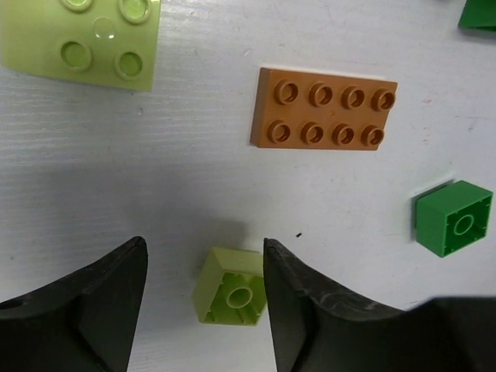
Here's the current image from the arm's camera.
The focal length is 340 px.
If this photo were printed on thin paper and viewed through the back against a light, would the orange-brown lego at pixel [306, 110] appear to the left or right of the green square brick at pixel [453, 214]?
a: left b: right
b
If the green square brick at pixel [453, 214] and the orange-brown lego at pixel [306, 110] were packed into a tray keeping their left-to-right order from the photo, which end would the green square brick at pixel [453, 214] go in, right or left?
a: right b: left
a
